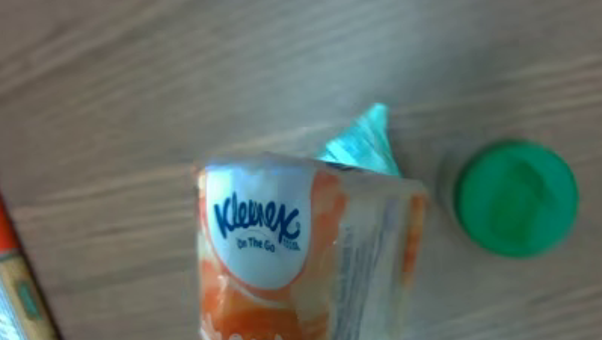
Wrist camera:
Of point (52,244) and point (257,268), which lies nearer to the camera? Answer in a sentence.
Point (257,268) is nearer.

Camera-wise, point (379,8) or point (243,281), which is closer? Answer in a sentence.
The closer one is point (243,281).

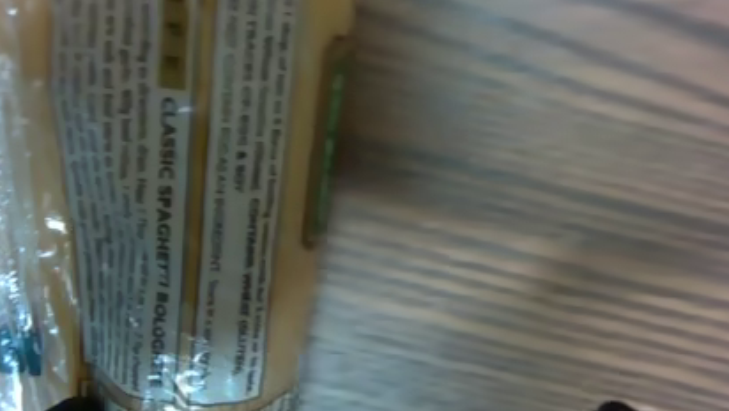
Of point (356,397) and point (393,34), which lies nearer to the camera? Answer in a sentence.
Point (393,34) is nearer.

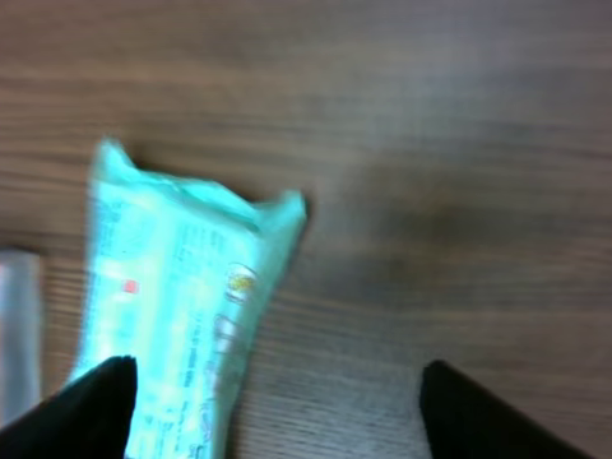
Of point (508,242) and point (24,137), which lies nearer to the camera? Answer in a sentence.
Point (508,242) is nearer.

